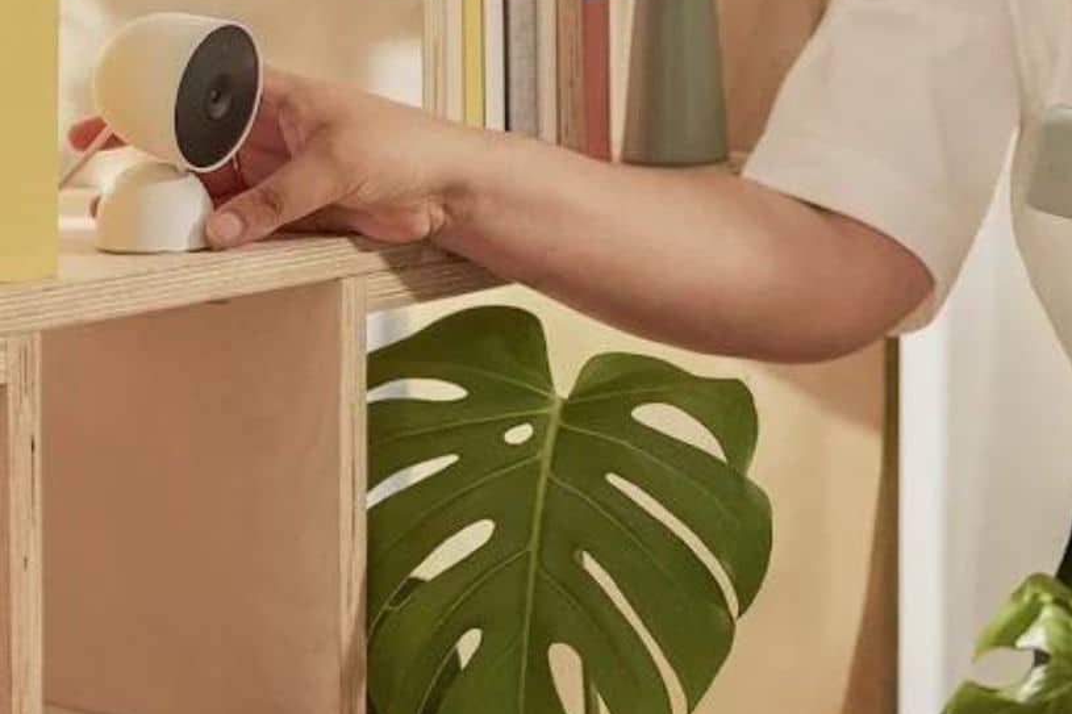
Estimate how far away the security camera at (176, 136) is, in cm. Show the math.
Opposite edges: (176, 12), (176, 253)
Real size ≈ 9.2 cm
Apparent size = 253 - 12 = 241 px
Focal length ≈ 4320 px
Distance = focal length × real size / apparent size = 4320 × 9.2 / 241 = 164.9 cm
